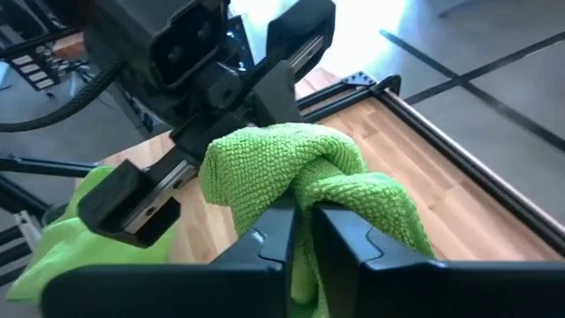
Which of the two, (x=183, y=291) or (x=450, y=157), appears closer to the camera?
(x=183, y=291)

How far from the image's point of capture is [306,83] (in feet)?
2.462

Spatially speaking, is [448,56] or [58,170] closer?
[58,170]

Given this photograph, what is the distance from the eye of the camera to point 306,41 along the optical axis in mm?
188

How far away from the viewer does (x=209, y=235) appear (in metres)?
0.528

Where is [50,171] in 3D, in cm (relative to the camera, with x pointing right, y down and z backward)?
(-39.1, 2.4, -48.2)

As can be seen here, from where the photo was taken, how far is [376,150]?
1.894 feet

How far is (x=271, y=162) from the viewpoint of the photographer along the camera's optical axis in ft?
0.337

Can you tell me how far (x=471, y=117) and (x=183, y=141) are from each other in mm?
1940

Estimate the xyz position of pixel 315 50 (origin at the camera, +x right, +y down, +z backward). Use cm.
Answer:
(2.3, -7.3, -19.6)

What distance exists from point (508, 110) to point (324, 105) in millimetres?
1592

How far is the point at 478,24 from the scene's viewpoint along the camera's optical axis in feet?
7.490

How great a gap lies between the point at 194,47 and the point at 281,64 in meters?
0.046

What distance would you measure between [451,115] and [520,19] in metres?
1.258

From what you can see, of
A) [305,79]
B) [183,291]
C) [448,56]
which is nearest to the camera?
[183,291]

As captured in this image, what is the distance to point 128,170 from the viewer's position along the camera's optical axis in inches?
5.69

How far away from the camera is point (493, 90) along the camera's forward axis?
1.789 m

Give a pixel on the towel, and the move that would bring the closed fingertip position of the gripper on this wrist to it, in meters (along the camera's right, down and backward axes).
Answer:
(305, 189), offset (-0.002, -0.007, 0.009)
